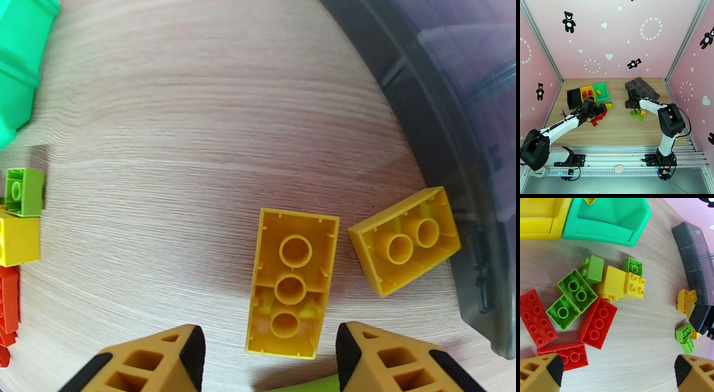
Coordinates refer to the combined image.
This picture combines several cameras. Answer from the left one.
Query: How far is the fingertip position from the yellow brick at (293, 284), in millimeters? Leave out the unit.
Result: 27
